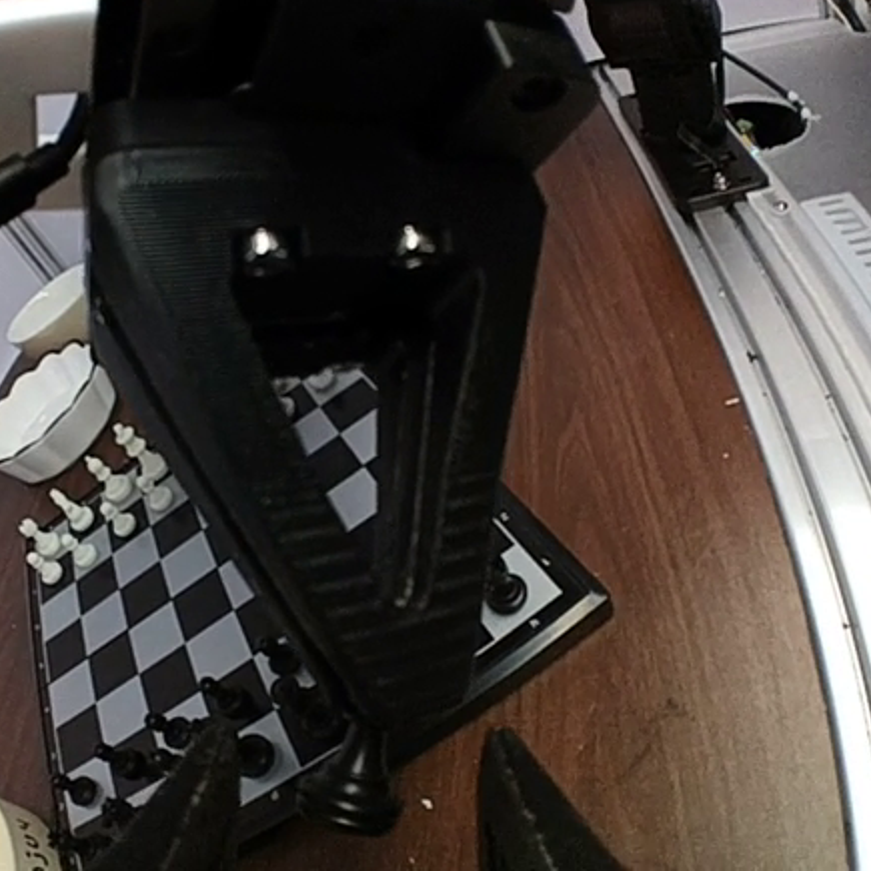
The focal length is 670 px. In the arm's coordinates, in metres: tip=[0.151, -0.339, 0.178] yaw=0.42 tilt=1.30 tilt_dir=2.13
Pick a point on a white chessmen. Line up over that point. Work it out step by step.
White chessmen: pixel (79, 515)
Spot straight below the gripper: (361, 759)
Error right in the image ≈ -0.267 m
Error up in the image ≈ 0.229 m
Image right, in the arm's axes = (cos(yaw), sin(yaw)) = (cos(0.42), sin(0.42)) = (0.913, 0.408)
Image up, in the arm's axes = (-sin(yaw), cos(yaw)) = (-0.408, 0.913)
Move = error right × image right + error up × image up = -0.267 × (0.913, 0.408) + 0.229 × (-0.408, 0.913) = (-0.337, 0.100) m
New position = tip + move = (0.151, -0.339) + (-0.337, 0.100) = (-0.186, -0.239) m
Distance to move = √((-0.337)² + 0.100²) = 0.352 m
Lined up before the move (within 0.02 m)? 0.352 ≥ 0.02, so no
